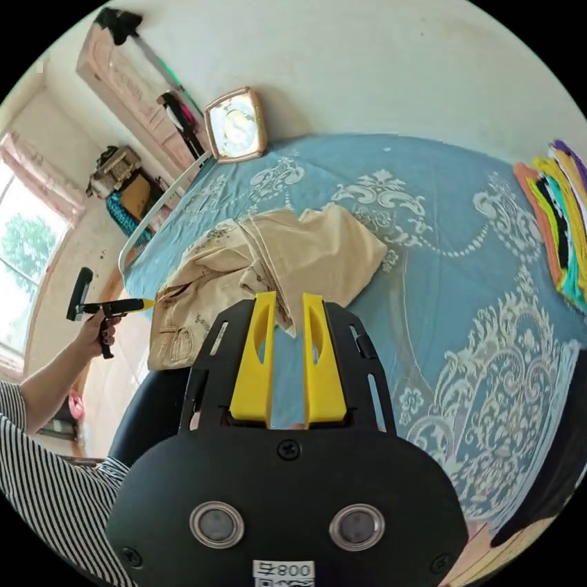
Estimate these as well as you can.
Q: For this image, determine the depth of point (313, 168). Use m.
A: Approximately 0.611 m
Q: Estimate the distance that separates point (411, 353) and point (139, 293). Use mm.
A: Approximately 959 mm
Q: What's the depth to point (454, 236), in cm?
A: Approximately 34.2 cm
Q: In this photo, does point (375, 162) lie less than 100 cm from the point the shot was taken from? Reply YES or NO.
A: YES
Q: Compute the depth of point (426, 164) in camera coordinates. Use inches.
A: Approximately 17.8 in
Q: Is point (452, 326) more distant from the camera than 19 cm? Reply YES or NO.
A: YES
